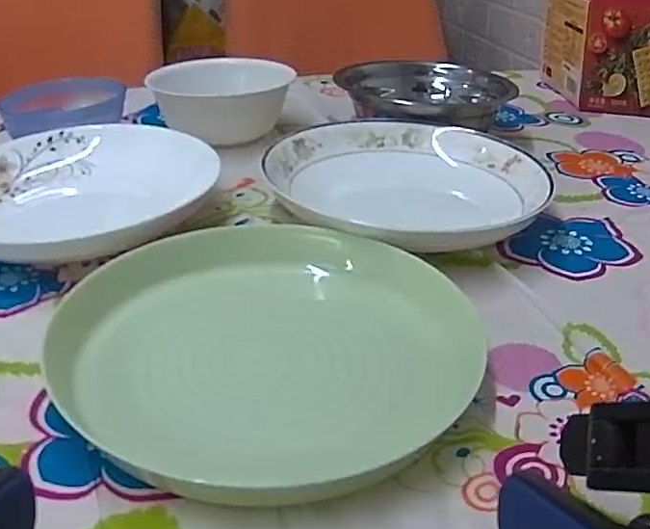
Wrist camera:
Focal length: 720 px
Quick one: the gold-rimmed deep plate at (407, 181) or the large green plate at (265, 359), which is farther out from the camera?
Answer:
gold-rimmed deep plate
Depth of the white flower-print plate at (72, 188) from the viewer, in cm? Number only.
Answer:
44.6
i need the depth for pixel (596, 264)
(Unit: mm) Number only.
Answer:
384
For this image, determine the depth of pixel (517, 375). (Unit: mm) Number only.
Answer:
296
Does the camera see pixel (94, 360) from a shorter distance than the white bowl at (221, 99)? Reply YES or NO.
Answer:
YES.
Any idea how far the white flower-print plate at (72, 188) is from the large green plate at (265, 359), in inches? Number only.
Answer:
8.7
